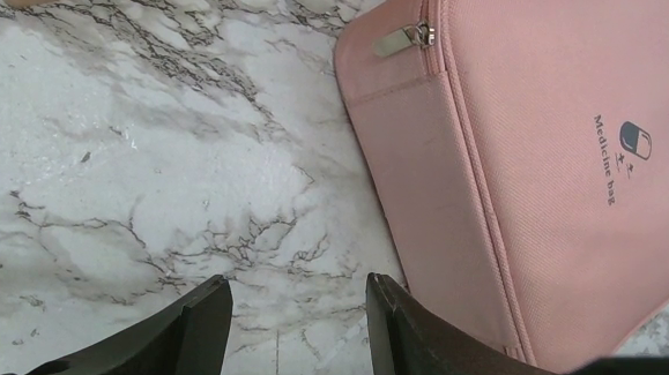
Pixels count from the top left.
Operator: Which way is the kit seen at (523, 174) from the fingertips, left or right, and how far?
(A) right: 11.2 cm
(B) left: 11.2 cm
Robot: A
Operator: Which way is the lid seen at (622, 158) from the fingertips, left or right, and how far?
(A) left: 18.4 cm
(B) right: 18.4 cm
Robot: B
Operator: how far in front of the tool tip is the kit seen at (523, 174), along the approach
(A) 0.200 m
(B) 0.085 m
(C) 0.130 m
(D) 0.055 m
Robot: B
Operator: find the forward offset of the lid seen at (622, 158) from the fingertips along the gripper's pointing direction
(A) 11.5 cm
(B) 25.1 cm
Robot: A
